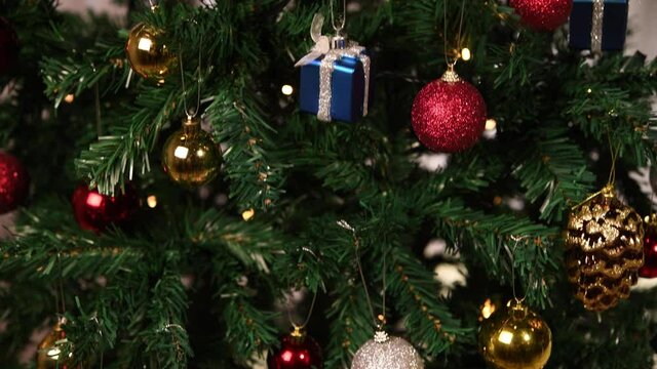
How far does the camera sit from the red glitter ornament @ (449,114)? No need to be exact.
40 inches.
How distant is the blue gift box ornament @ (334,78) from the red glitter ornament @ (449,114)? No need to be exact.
4 inches.
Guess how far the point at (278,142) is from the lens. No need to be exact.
44 inches.
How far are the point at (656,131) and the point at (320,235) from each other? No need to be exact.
11 inches.
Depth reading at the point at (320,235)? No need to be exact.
42 inches.
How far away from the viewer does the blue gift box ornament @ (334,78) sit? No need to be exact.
39 inches.
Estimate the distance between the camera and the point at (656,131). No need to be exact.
41 inches.
